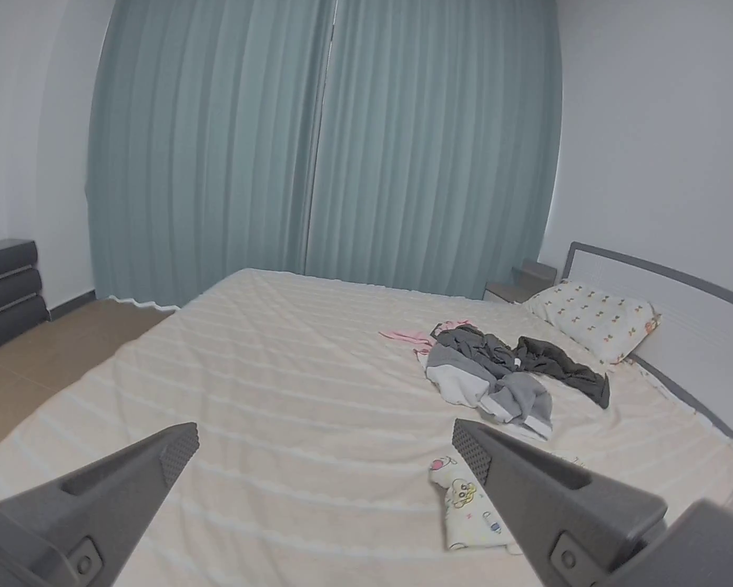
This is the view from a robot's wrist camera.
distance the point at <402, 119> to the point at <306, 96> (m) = 0.59
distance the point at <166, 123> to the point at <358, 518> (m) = 2.10
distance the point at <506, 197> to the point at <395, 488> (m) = 1.92
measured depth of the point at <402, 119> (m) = 1.50
